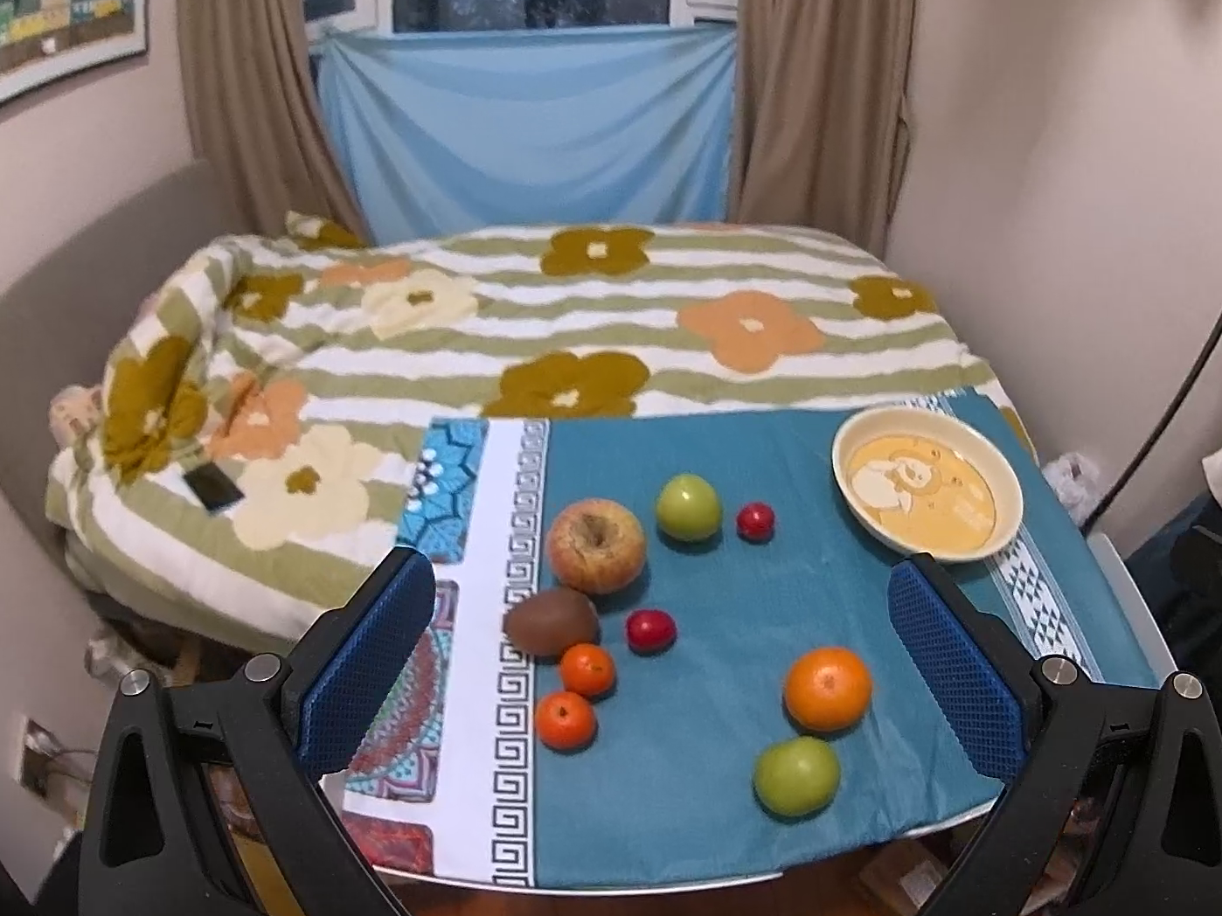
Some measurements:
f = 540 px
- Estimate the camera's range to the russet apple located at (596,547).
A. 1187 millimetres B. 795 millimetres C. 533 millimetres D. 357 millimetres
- D
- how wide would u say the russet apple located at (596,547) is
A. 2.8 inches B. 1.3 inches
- A
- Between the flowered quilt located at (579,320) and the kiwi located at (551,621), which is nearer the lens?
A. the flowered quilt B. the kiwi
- B
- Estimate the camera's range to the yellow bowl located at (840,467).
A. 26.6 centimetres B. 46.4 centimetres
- B
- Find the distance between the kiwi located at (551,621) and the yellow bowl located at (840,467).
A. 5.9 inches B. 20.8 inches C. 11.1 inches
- C
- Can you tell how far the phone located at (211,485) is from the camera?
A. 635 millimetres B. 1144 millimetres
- A
